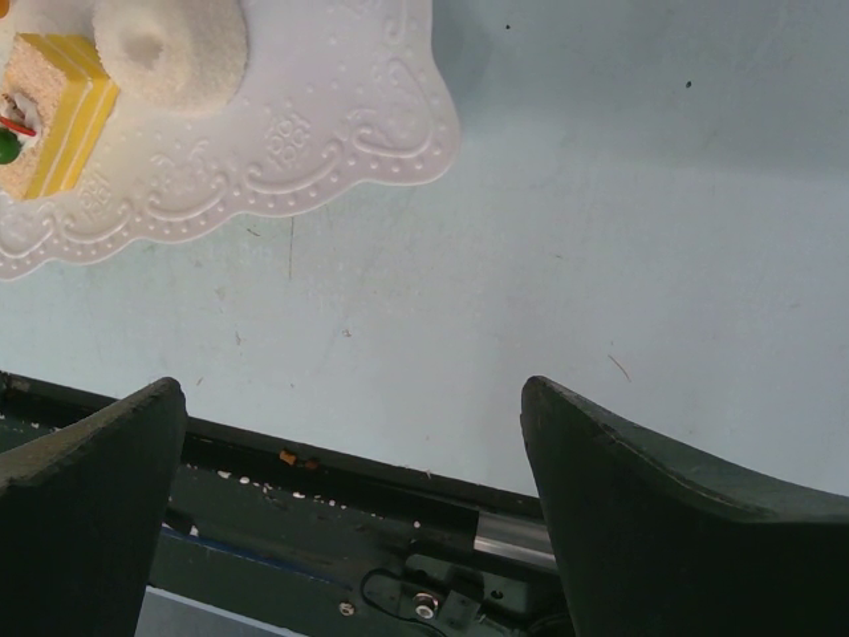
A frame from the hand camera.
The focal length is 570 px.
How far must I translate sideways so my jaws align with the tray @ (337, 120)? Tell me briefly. About 0.2 in to the left, I think.
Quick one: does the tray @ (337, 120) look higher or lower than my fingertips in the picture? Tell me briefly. The tray @ (337, 120) is higher in the picture.
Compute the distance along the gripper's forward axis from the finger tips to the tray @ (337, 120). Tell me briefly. The tray @ (337, 120) is 4.7 in ahead.
